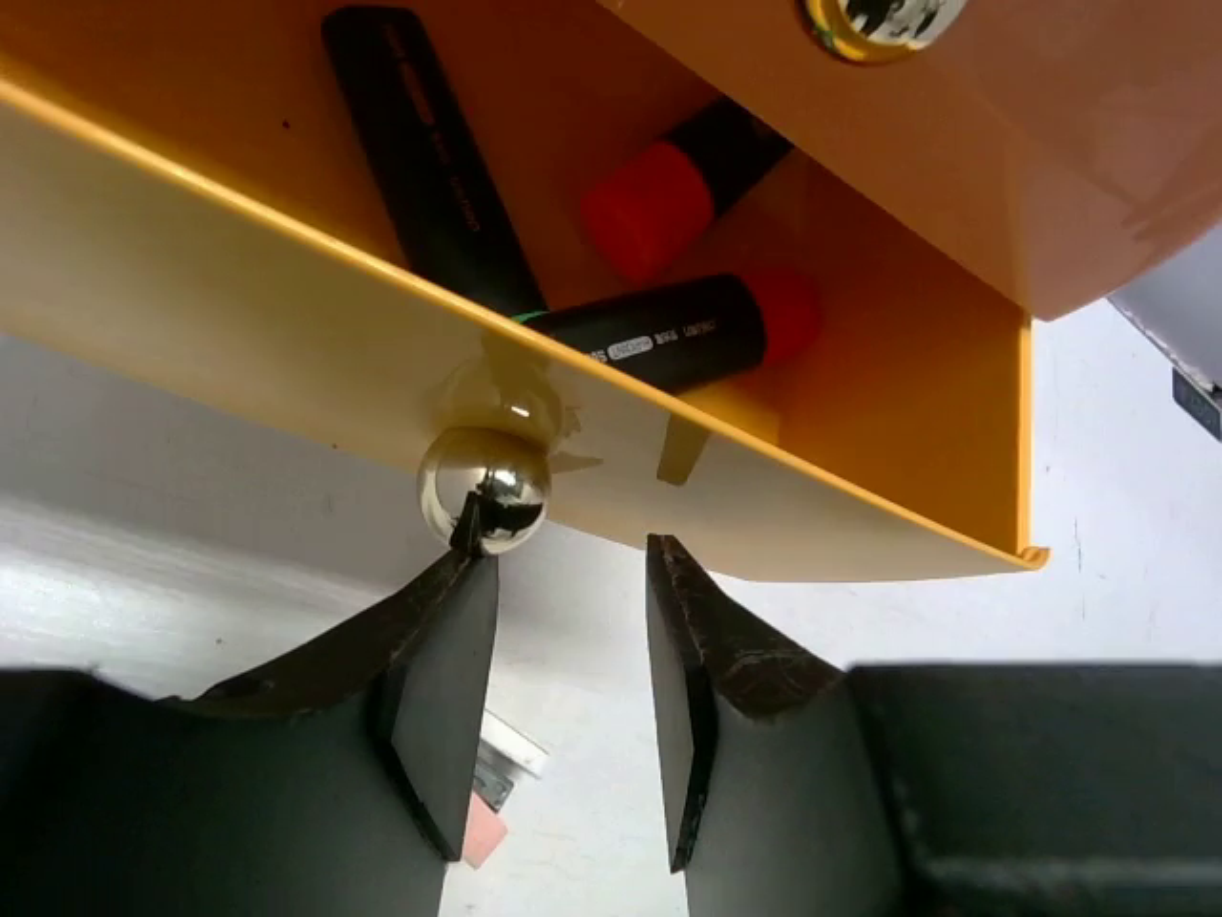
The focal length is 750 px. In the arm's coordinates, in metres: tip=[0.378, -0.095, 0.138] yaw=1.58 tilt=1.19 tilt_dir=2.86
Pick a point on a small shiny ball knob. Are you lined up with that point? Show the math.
Small shiny ball knob: pixel (485, 478)
Where the gripper would land if lowered straight down: (364, 581)
Offset right in the image: about -0.028 m (measured parallel to the ground, though from here the point appears right of the landing spot)
Offset up in the image: about 0.008 m
Image right, in the arm's axes = (cos(yaw), sin(yaw)) = (cos(1.58), sin(1.58)) = (-0.009, 1.000)
Image up, in the arm's axes = (-sin(yaw), cos(yaw)) = (-1.000, -0.009)
Move = offset right * image right + offset up * image up = -0.028 * (-0.009, 1.000) + 0.008 * (-1.000, -0.009) = (-0.008, -0.028) m
Goal = tip + move = (0.378, -0.095) + (-0.008, -0.028) = (0.370, -0.123) m
Length of the move = sqrt((-0.008)^2 + (-0.028)^2) = 0.029 m
Lined up (within 0.02 m)? 0.029 >= 0.02, so no
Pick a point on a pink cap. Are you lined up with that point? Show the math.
Pink cap: pixel (652, 209)
Where the gripper would land if lowered straight down: (364, 581)
Offset right in the image: about 0.026 m
Offset up in the image: about 0.087 m
Image right, in the arm's axes = (cos(yaw), sin(yaw)) = (cos(1.58), sin(1.58)) = (-0.009, 1.000)
Image up, in the arm's axes = (-sin(yaw), cos(yaw)) = (-1.000, -0.009)
Move = offset right * image right + offset up * image up = 0.026 * (-0.009, 1.000) + 0.087 * (-1.000, -0.009) = (-0.087, 0.025) m
Goal = tip + move = (0.378, -0.095) + (-0.087, 0.025) = (0.291, -0.070) m
Length of the move = sqrt((-0.087)^2 + 0.025^2) = 0.091 m
Lined up (within 0.02 m)? 0.091 >= 0.02, so no
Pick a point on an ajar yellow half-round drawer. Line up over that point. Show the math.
Ajar yellow half-round drawer: pixel (197, 243)
Where the gripper would land if lowered straight down: (364, 581)
Offset right in the image: about -0.075 m
Offset up in the image: about 0.028 m
Image right, in the arm's axes = (cos(yaw), sin(yaw)) = (cos(1.58), sin(1.58)) = (-0.009, 1.000)
Image up, in the arm's axes = (-sin(yaw), cos(yaw)) = (-1.000, -0.009)
Move = offset right * image right + offset up * image up = -0.075 * (-0.009, 1.000) + 0.028 * (-1.000, -0.009) = (-0.027, -0.075) m
Goal = tip + move = (0.378, -0.095) + (-0.027, -0.075) = (0.351, -0.170) m
Length of the move = sqrt((-0.027)^2 + (-0.075)^2) = 0.080 m
Lined up before moving (within 0.02 m)? 0.080 >= 0.02, so no
